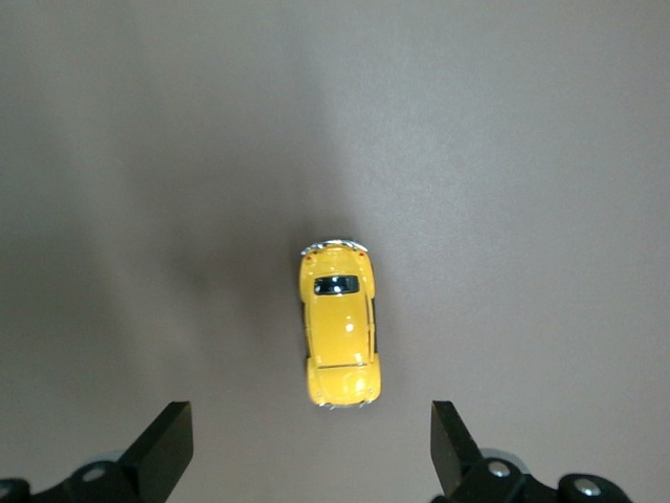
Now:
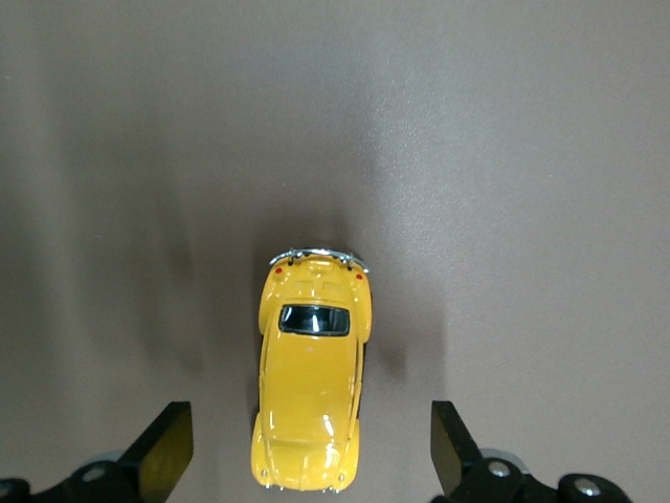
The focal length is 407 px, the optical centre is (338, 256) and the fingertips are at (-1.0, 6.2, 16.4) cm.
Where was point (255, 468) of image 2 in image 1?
[312, 394]
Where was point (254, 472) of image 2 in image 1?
[312, 396]
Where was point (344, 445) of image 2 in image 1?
[369, 367]
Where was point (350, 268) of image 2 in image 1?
[355, 250]
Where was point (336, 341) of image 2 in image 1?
[351, 296]
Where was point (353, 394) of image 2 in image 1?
[368, 331]
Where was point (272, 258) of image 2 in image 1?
[302, 250]
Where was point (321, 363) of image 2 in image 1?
[346, 309]
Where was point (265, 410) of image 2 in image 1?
[314, 353]
